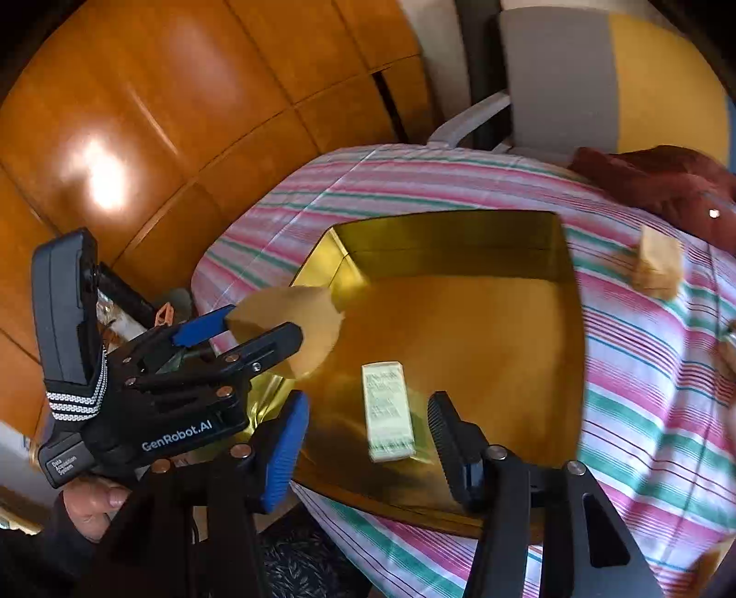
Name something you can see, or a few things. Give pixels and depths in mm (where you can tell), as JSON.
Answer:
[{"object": "small green-and-white box", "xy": [389, 414], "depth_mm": 199}, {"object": "wooden wardrobe", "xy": [138, 138]}, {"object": "shiny gold tray", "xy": [451, 221], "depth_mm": 283}, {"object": "yellow sponge", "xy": [316, 325]}]

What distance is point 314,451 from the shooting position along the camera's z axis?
0.239m

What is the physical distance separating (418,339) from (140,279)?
78.0cm

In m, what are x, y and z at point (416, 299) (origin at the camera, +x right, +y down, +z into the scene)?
(0.052, -0.024, 0.291)

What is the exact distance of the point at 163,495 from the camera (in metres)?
0.052

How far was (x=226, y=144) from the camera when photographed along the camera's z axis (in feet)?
2.059

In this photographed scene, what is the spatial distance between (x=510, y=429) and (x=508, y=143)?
1.017 meters

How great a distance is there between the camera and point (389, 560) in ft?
0.521

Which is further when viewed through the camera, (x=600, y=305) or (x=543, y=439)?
(x=600, y=305)

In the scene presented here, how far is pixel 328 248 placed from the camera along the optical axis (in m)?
0.348

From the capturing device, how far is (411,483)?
19.3cm

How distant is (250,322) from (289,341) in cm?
4.6

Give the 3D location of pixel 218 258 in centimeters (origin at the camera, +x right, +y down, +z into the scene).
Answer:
(-33.9, -14.6, 57.2)

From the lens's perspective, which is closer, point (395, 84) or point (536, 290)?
point (536, 290)

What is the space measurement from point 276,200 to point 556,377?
0.664 m

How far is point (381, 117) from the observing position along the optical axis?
0.928 m

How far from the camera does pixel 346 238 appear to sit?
35.5 centimetres

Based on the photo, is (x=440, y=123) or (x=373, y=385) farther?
(x=440, y=123)
